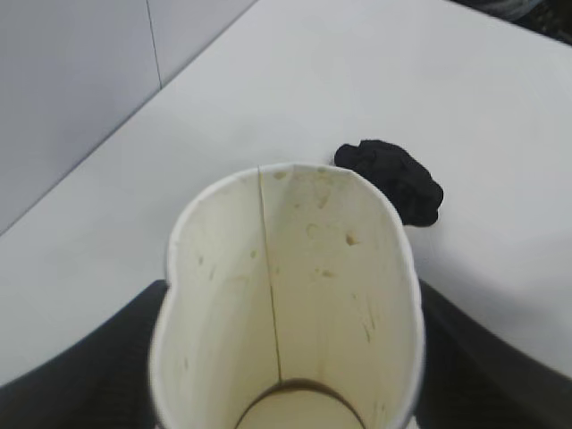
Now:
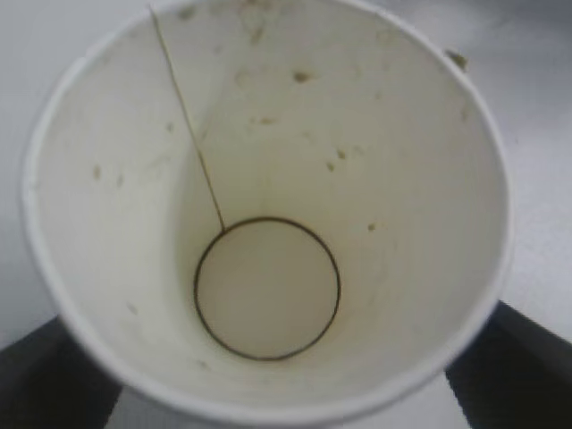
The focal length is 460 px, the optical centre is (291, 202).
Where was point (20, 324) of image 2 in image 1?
out of view
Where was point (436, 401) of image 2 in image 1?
out of view
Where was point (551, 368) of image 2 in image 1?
on the gripper
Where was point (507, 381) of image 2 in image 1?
on the gripper
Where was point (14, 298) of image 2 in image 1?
out of view
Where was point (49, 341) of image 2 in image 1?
on the gripper
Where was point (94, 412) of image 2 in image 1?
on the gripper
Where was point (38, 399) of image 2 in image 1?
on the gripper
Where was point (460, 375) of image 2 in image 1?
on the gripper
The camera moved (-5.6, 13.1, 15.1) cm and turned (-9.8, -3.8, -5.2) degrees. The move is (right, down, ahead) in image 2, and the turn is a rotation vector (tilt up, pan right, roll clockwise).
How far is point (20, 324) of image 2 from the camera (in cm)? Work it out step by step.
Same point in image 1: out of view, so can't triangulate
Depth by eye: about 21.2 cm
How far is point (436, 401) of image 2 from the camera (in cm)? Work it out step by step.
Same point in image 1: out of view, so can't triangulate
Depth by eye: about 20.3 cm
